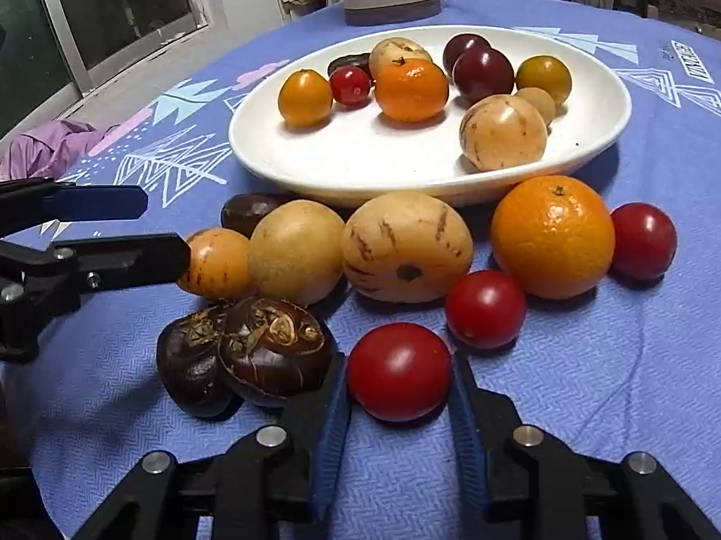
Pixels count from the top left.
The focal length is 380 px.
Question: Real dimensions only: which is smaller, the tan fruit @ (404, 246) or the red tomato @ (401, 364)?
Answer: The red tomato.

Question: Taking the dark fruit @ (276, 353) as the reference, is the white plate @ (356, 158) farther or closer from the camera's point of view?
Answer: Farther.

Question: Which 3D move takes the white plate @ (356, 158) to the red tomato @ (401, 364), stated as camera left/right, up/down and forward/back distances? In cm, please.
Answer: Right 2 cm, down 9 cm, back 11 cm.

Question: Which way does the tan fruit @ (404, 246) need to move relative to the camera to reach the white plate @ (356, 158), farther or closer?
Answer: Farther.

Question: right or left: where does the tan fruit @ (404, 246) have to go to get to the dark fruit @ (276, 353)?
Answer: Left.

